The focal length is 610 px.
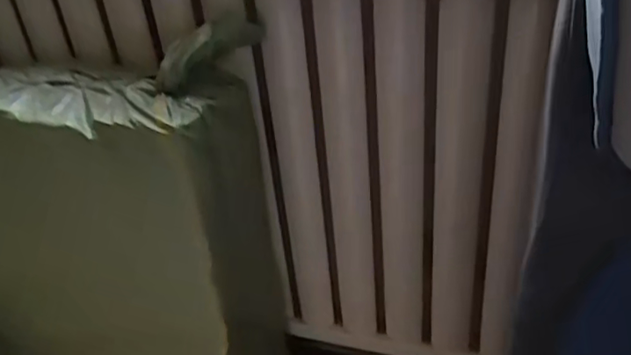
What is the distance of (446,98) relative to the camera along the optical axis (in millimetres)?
747

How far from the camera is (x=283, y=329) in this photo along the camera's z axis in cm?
105.7

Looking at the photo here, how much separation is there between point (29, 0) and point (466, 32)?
0.628 meters

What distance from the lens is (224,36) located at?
81.8cm

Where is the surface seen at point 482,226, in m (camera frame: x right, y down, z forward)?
(0.234, 0.069, 0.853)

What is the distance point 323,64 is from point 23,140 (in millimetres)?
434

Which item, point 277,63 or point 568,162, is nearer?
point 568,162

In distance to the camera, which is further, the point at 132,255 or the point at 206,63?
the point at 132,255

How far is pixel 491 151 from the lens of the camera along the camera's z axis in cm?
77.7

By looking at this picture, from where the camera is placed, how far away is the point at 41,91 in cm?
79.7

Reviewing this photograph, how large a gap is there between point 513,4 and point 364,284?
0.552 metres

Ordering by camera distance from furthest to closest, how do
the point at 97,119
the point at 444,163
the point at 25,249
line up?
the point at 25,249
the point at 444,163
the point at 97,119

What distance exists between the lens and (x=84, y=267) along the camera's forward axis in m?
0.950

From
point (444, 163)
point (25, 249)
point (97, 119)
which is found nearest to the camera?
point (97, 119)

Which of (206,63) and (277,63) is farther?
(277,63)

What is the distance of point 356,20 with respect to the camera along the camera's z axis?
2.674ft

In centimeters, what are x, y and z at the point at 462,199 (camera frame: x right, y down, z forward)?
(21.7, 3.4, 89.9)

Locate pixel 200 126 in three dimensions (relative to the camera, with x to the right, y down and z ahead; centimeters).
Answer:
(-13.3, -5.9, 72.2)

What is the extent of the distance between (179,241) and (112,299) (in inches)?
8.04

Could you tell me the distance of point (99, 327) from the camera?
1.024 m

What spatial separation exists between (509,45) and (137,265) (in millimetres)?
606

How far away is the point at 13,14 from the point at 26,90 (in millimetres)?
193

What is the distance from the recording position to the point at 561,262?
0.540 metres
